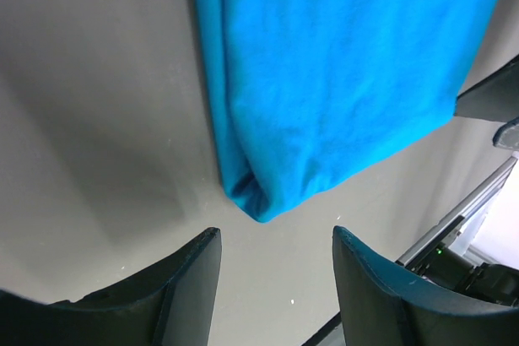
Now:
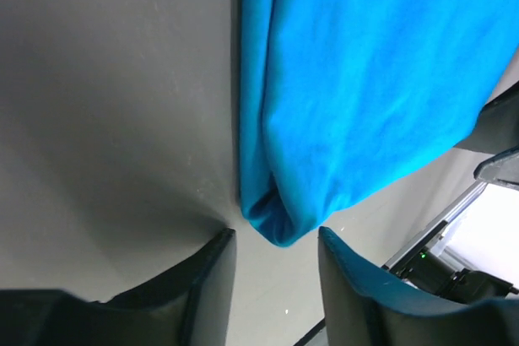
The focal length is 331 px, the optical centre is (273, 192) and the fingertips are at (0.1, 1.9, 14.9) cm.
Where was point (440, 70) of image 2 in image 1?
[401, 55]
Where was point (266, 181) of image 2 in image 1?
[242, 160]
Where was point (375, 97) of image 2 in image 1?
[340, 82]
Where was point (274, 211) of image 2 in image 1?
[255, 192]
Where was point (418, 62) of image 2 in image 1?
[376, 49]
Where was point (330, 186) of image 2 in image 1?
[307, 167]
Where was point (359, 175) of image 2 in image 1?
[335, 156]
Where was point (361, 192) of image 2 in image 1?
[340, 174]
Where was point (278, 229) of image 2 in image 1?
[256, 204]
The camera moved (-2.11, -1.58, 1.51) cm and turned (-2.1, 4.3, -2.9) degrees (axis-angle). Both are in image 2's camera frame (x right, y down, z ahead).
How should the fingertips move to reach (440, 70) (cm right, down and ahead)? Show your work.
Match in image 1: (401, 55)
Lens distortion: small
Corrected for the turn = (401, 55) rotated by (2.1, -4.3, 2.9) degrees = (382, 50)
Disparity in x = 382 − 440 = -58 px
Pixels from centre = 382 − 273 = 109 px
Depth = (focal length × move right − pixels from centre × move ahead) ÷ disparity = (331 × (-2.11) − 109 × 1.51) ÷ (-58) = (-698.41 − 164.59) ÷ (-58) = -863 ÷ (-58) = 14.9 cm
Right of the camera = (x − centre x) × depth ÷ focal length = (440 − 273) × 14.9 ÷ 331 = 7.5 cm
Down from the camera = (y − centre y) × depth ÷ focal length = (70 − 192) × 14.9 ÷ 331 = -5.5 cm
Offset = (right, down, depth) − fingertips = (7.5, -5.5, 14.9) − (0.1, 1.9, 14.9) = (7.4, -7.4, 0.0) cm
If I closed now, would that point be between the fingertips? no
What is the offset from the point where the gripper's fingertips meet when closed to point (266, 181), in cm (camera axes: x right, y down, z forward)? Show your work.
Match in image 1: (242, 160)
Lens distortion: small
Corrected for the turn = (242, 160) rotated by (2.1, -4.3, 2.9) degrees = (219, 145)
Disparity in x = 219 − 266 = -47 px
Pixels from centre = 219 − 273 = -54 px
Depth = (focal length × move right − pixels from centre × move ahead) ÷ disparity = (331 × (-2.11) − (-54) × 1.51) ÷ (-47) = (-698.41 − (-81.54)) ÷ (-47) = -616.87 ÷ (-47) = 13.1 cm
Right of the camera = (x − centre x) × depth ÷ focal length = (266 − 273) × 13.1 ÷ 331 = -0.3 cm
Down from the camera = (y − centre y) × depth ÷ focal length = (181 − 192) × 13.1 ÷ 331 = -0.4 cm
Offset = (right, down, depth) − fingertips = (-0.3, -0.4, 13.1) − (0.1, 1.9, 14.9) = (-0.4, -2.3, -1.8) cm
If I closed now, would that point be between the fingertips? no
